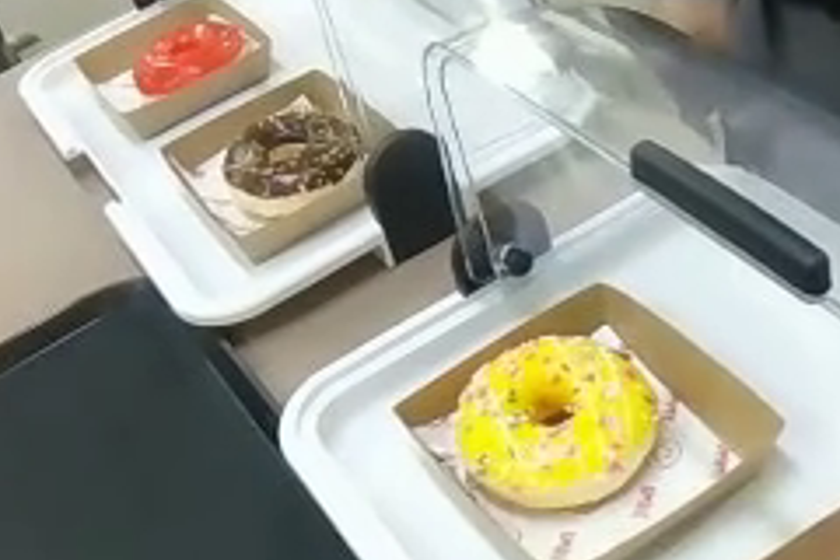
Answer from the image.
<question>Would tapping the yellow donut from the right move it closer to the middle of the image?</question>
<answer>yes</answer>
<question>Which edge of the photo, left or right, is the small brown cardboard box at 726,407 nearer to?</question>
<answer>right</answer>
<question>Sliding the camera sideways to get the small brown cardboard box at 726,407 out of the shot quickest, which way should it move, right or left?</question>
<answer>left</answer>
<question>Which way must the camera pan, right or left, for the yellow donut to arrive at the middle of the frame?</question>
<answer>right</answer>
